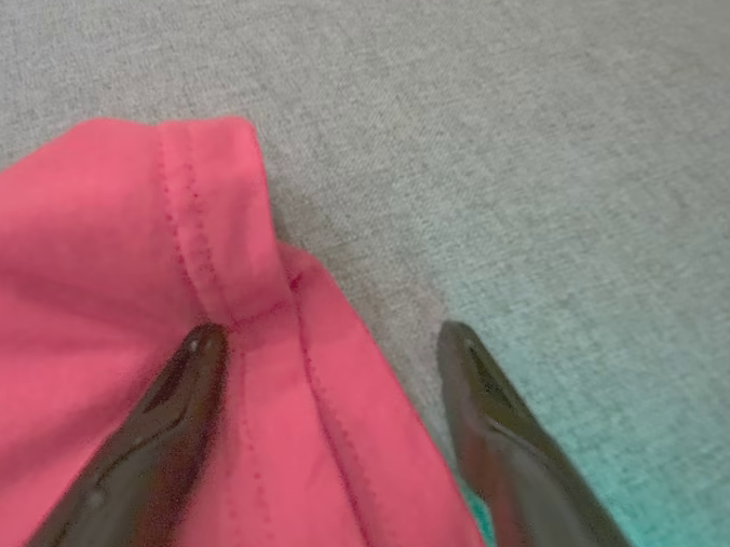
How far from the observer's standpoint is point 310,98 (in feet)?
0.444

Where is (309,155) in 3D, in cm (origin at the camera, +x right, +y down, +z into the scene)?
(-1.3, -2.7, 12.5)

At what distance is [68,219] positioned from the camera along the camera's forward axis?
0.087 metres

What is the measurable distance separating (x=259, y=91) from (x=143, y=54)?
37 mm

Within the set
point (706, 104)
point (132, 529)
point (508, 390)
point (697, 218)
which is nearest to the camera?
point (132, 529)

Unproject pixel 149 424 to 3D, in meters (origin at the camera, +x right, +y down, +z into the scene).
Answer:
(-0.033, 0.023, 0.077)

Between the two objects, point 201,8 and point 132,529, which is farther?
point 201,8

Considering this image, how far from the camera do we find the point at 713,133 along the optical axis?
0.450 feet

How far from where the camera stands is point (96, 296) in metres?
0.091

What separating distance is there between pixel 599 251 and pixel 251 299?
0.073m

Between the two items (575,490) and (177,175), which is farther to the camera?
(177,175)

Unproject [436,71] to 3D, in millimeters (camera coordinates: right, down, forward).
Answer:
(18, -53, 143)

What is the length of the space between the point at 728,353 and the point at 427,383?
0.190 feet

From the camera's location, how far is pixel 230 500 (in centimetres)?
8.1

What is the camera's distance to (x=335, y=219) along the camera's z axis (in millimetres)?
115

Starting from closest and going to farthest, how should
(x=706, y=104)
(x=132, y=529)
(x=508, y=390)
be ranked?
1. (x=132, y=529)
2. (x=508, y=390)
3. (x=706, y=104)

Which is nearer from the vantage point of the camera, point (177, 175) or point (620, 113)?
point (177, 175)

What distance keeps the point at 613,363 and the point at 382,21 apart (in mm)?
111

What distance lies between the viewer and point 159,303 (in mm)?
93

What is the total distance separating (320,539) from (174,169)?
0.066 meters

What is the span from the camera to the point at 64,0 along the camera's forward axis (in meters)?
0.161

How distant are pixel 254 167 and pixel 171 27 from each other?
0.084 meters

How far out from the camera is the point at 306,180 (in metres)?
0.121
